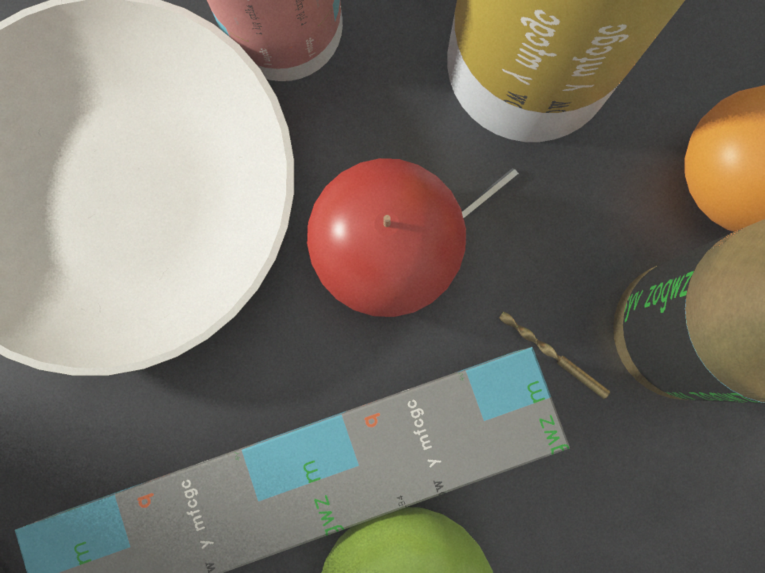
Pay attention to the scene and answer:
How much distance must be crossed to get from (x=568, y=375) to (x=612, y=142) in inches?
4.17

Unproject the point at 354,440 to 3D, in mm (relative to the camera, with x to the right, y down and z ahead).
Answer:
(-11, 58, 312)

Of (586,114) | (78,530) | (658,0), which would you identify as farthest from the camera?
(586,114)

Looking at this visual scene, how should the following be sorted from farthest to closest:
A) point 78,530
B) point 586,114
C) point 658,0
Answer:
1. point 586,114
2. point 78,530
3. point 658,0

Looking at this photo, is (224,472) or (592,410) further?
(592,410)

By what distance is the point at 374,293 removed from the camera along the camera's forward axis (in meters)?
0.314

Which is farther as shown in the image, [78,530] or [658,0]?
[78,530]

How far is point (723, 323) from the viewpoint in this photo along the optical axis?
25.4 centimetres

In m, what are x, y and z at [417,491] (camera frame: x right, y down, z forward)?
(0.013, 0.077, 0.309)

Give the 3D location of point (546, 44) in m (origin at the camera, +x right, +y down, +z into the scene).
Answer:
(0.053, -0.079, 0.271)

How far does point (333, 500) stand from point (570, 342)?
12.5 centimetres

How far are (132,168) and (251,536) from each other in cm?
16.8

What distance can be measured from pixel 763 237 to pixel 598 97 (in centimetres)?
9.8

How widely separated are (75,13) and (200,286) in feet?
0.412

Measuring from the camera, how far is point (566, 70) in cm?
28.7

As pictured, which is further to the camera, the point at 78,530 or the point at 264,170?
the point at 264,170

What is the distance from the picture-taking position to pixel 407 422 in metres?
0.312

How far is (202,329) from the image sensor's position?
0.329 meters

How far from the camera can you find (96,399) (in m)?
0.358

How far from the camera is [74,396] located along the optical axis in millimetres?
358

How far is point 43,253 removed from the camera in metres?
0.361

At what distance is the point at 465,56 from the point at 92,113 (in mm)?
168

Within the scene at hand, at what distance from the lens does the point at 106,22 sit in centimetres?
35.1
